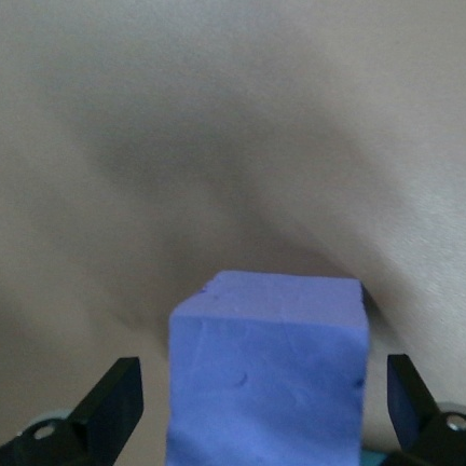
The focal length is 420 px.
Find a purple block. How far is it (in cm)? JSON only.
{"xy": [270, 347], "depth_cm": 12.3}
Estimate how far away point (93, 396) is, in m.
0.121
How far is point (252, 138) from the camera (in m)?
0.175
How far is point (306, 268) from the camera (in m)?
0.177
